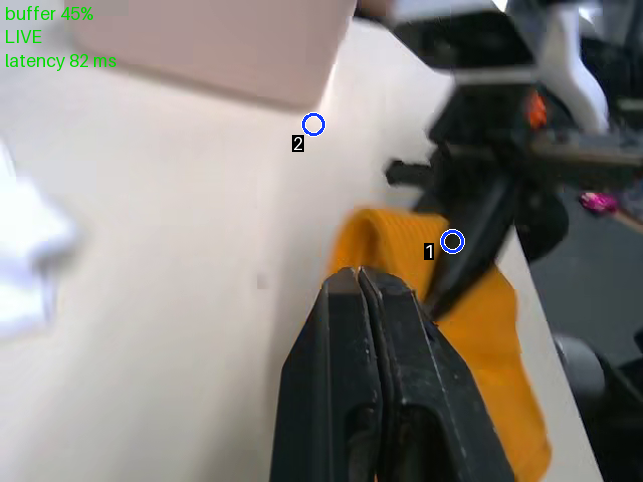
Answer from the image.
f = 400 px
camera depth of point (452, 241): 13.9 centimeters
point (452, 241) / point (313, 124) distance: 24.4 centimeters
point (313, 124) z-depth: 35.3 centimeters
